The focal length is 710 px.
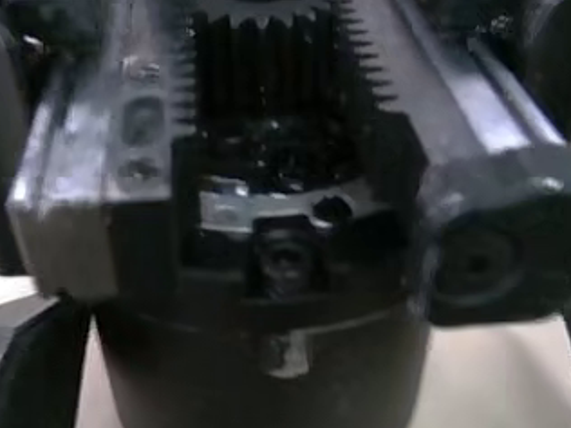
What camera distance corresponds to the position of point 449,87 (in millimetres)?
64

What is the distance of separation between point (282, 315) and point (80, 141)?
0.97 inches

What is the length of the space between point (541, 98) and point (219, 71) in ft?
0.116

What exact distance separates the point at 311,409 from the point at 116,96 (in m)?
0.042

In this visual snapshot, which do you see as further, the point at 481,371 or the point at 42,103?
the point at 481,371

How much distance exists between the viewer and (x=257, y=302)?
0.220 feet

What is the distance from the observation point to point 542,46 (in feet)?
0.223

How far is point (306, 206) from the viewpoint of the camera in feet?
0.229

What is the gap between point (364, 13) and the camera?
0.243ft

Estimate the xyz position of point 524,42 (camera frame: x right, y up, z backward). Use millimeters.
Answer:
(22, 16, -68)

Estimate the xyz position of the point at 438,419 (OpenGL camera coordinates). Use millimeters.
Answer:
(23, -31, -106)

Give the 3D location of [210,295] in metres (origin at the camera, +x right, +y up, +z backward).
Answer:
(-0.007, -0.008, -0.067)

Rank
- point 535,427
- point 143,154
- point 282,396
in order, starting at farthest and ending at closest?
point 535,427, point 282,396, point 143,154

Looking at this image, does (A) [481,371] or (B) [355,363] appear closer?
(B) [355,363]

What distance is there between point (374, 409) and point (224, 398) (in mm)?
20

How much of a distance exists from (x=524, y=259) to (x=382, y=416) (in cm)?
4.2

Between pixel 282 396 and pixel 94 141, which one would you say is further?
pixel 282 396

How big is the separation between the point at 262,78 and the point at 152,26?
0.016 meters

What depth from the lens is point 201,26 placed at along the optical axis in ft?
0.270

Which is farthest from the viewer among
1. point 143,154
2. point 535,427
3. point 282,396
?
point 535,427

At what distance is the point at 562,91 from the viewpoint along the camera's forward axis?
0.232 ft

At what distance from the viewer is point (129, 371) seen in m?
0.086

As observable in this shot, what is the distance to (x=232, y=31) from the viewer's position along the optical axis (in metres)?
0.081
